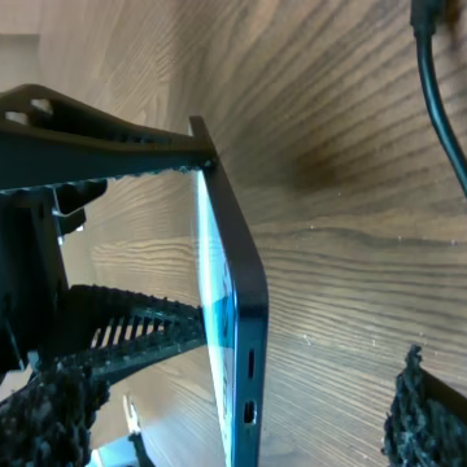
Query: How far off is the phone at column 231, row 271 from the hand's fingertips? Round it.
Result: 1 inch
